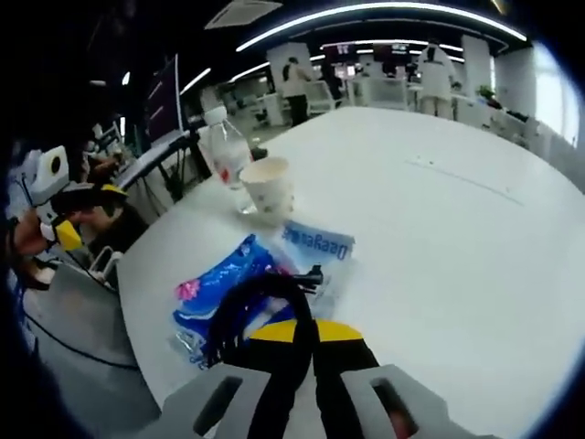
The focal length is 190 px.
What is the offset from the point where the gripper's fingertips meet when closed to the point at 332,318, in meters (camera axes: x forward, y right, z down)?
(0.041, 0.019, 0.031)

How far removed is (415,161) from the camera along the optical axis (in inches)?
13.56

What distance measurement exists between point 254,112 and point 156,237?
14.926ft

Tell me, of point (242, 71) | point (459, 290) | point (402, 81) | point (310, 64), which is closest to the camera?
point (459, 290)

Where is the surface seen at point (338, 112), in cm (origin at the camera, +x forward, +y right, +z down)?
(79.5, 18.1, -55.8)

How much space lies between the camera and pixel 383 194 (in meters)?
0.286

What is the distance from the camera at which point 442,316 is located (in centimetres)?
13.6

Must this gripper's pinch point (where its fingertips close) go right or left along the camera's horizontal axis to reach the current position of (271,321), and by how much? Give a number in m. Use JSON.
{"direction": "left", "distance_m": 0.038}

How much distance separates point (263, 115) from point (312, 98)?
1.689 metres

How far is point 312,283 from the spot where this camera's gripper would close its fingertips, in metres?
0.021

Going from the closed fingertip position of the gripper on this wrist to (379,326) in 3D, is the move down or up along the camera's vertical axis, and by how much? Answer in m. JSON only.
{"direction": "down", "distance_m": 0.036}

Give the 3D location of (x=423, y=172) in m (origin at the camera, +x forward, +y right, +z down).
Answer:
(0.311, 0.240, -0.109)

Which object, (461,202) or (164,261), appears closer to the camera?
(461,202)

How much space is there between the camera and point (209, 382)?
0.150 feet

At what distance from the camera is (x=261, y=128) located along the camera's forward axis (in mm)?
3821

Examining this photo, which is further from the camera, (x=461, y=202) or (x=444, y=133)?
(x=444, y=133)

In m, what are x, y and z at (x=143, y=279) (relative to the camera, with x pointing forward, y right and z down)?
(0.259, -0.290, 0.094)

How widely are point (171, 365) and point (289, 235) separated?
8.91 inches

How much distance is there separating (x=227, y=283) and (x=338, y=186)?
0.774ft

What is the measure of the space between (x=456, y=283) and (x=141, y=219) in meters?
1.748

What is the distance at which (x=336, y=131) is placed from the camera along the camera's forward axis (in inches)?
22.10

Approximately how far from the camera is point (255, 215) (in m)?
0.313

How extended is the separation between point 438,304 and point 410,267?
5.4 cm

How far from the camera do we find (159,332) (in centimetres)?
18.0

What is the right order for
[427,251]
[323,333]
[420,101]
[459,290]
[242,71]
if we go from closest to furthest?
[323,333] < [459,290] < [427,251] < [420,101] < [242,71]

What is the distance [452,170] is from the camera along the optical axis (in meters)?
0.300

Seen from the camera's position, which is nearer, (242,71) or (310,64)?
(310,64)
